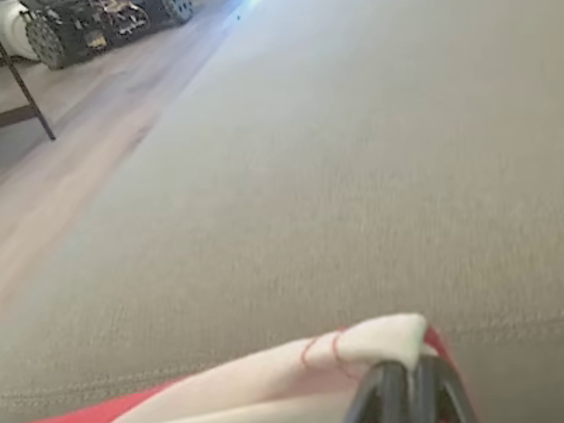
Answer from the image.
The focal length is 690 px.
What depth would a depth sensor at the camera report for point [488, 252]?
Point [488, 252] sits 16.3 in from the camera.
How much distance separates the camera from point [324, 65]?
The depth of point [324, 65] is 31.1 in.
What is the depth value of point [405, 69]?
Seen from the camera, point [405, 69] lies at a depth of 27.5 in.
